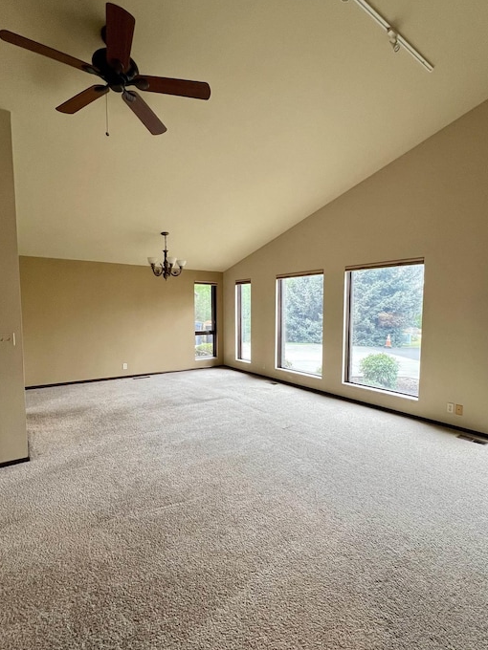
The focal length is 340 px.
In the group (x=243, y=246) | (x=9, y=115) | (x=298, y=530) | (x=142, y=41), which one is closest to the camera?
(x=298, y=530)

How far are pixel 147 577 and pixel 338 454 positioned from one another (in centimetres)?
209

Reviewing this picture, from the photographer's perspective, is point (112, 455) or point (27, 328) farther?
point (27, 328)

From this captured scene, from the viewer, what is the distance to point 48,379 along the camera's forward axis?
6383mm

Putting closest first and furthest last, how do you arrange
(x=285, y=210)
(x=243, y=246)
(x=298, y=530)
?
(x=298, y=530), (x=285, y=210), (x=243, y=246)

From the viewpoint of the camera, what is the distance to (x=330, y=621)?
4.96ft

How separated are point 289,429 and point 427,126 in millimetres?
3871

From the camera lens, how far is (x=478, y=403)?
3.76 meters

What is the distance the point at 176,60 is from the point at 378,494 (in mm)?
3770

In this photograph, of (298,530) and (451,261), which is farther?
(451,261)

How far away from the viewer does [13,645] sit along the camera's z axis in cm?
145

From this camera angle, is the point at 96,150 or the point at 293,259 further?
the point at 293,259

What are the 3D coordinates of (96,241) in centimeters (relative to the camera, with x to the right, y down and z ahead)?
(-246, -139, 591)

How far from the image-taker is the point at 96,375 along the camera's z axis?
6.86 m

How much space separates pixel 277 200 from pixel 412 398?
3.42 metres

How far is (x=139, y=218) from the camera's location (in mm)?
5310

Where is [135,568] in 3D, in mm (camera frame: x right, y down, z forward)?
(-597, 1352, 1882)

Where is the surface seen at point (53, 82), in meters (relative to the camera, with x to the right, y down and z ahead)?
(-1.52, -1.94, 2.89)

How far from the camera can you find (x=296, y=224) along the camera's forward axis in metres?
6.07

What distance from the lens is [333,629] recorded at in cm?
147

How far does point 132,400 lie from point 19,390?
215 cm

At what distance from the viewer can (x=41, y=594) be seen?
172 centimetres

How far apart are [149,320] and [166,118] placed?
180 inches
